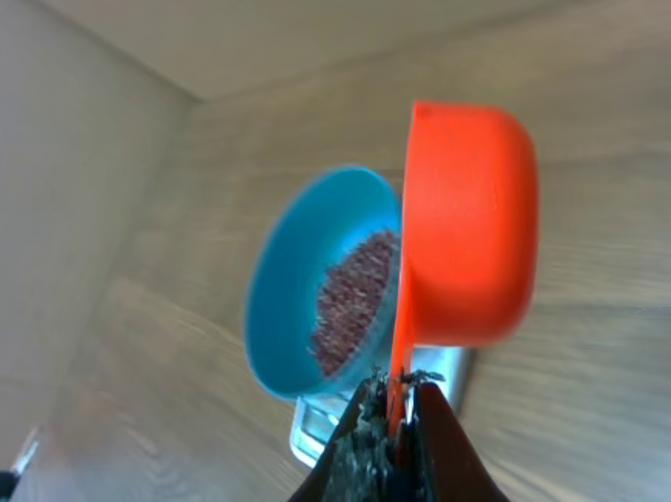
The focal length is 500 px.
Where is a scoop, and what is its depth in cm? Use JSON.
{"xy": [469, 179], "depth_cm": 10.4}
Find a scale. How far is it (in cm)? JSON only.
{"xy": [318, 411], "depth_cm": 41.8}
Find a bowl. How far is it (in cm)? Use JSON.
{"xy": [346, 207], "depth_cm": 40.5}
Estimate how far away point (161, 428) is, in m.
0.620
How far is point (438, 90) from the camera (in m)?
0.511
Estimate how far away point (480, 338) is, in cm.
11.2
